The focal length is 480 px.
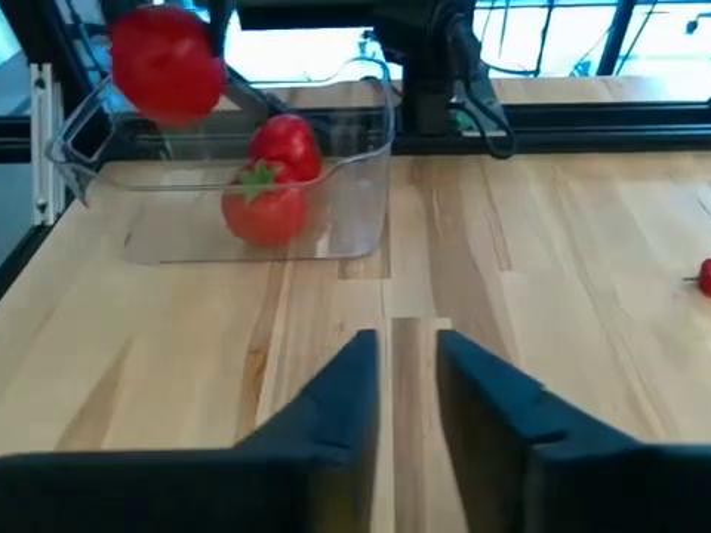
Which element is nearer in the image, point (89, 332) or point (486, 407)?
point (486, 407)

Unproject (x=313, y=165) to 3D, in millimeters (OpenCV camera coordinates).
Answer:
(-36, -87, 416)

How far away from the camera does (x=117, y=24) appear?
28.7cm

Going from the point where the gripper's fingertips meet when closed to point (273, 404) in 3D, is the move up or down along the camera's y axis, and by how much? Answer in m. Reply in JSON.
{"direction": "down", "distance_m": 0.071}

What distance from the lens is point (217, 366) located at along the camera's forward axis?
0.337 m

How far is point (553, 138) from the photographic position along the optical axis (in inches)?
19.67

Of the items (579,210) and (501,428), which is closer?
(501,428)

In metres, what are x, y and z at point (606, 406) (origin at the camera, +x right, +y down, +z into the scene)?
(0.161, 0.090, 0.300)

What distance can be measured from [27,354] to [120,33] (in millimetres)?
235

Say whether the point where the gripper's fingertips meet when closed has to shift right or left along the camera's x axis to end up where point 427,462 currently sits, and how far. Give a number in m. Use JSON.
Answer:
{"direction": "right", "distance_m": 0.029}

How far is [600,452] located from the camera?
0.183 feet

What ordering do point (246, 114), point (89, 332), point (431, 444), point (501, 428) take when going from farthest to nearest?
point (246, 114), point (89, 332), point (431, 444), point (501, 428)

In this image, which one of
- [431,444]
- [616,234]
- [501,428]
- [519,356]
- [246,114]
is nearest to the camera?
[501,428]

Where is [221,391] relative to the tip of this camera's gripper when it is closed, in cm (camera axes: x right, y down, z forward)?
(-10.3, 6.5, 21.4)

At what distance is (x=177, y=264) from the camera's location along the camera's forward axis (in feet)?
1.355

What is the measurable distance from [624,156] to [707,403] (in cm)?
29.3

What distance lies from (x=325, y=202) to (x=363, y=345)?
324 millimetres

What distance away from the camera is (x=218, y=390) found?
324 millimetres

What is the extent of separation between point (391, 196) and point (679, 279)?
255 millimetres

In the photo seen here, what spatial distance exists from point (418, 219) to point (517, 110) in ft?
0.674

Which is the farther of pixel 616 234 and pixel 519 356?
pixel 616 234

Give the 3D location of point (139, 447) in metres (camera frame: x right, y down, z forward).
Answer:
(-0.133, 0.112, 0.297)

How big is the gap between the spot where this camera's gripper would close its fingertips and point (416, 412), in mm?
211

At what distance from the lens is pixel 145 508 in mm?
36

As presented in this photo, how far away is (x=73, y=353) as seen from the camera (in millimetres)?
352

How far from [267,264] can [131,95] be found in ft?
0.537

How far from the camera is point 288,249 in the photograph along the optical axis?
0.416m
